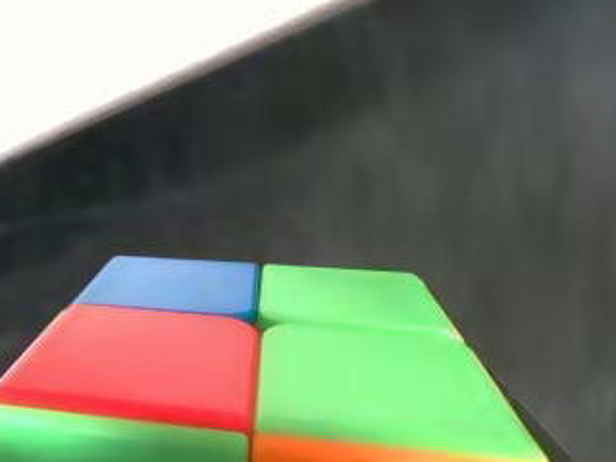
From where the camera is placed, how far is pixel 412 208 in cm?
33.9

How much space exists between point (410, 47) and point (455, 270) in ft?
0.417

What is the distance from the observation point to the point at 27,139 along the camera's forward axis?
249 millimetres

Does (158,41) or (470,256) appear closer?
(158,41)

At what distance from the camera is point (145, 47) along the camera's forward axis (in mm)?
261

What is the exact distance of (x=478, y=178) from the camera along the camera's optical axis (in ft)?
1.128

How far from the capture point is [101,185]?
33.5 centimetres

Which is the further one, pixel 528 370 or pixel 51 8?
pixel 528 370

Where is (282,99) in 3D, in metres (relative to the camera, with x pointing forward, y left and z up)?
(0.352, 0.015, 0.074)

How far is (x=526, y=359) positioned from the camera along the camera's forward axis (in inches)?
12.68

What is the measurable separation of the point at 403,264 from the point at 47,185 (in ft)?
0.642

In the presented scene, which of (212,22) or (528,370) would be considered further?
(528,370)

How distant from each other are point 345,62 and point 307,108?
36mm

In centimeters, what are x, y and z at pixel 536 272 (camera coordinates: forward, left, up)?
(33.3, -10.9, -1.9)

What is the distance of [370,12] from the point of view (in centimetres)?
36.8

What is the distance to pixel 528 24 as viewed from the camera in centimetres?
36.7

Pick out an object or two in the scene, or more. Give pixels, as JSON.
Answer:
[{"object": "cube", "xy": [268, 407]}]

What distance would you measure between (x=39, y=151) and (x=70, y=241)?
0.058 m
